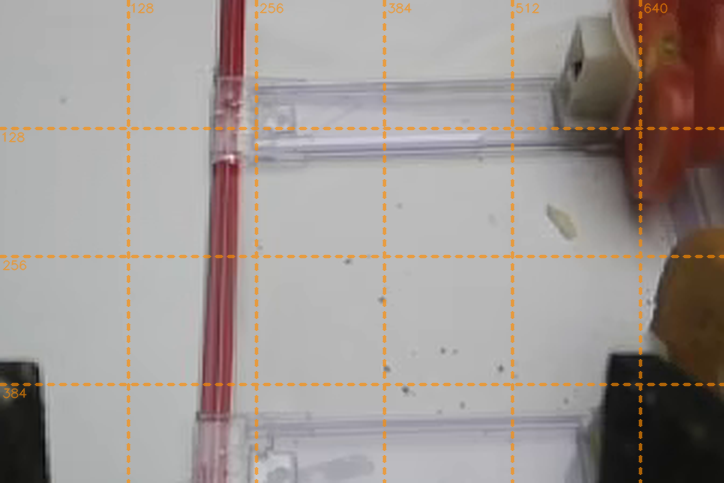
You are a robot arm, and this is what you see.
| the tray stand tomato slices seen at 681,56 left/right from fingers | 0.123 m right |
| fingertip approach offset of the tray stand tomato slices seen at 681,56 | 0.240 m |
